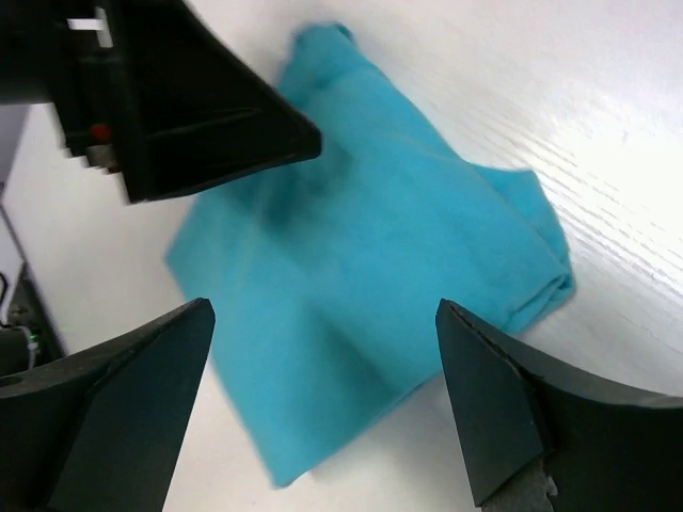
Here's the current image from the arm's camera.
Q1. The spot at pixel (487, 429) — depth, in centimeters?
A1. Around 10.0 cm.

Q2. Estimate the camera's range to the spot at pixel (529, 297). Measure in centimeters.
A2. Around 18.7 cm.

Q3. Depth of the spot at pixel (379, 170) from the viewer, in centimeters?
A3. Around 22.7 cm.

Q4. Give me the range from the camera to the spot at pixel (608, 319). Measure in centimeters.
A4. Around 18.2 cm.

Q5. Give me the range from the camera to the spot at pixel (403, 429). Measure in centimeters.
A5. Around 23.7 cm.

Q6. If I'm looking through this camera, how far away is the spot at pixel (360, 155), in centimeters?
A6. Around 23.3 cm.

Q7. how far between the spot at pixel (403, 429) and the spot at pixel (487, 429)
Measure in centimeters.
A7. Around 14.8 cm.

Q8. how far away is the spot at pixel (207, 382) from the camera in this shot
Measure in centimeters.
A8. Around 33.6 cm.

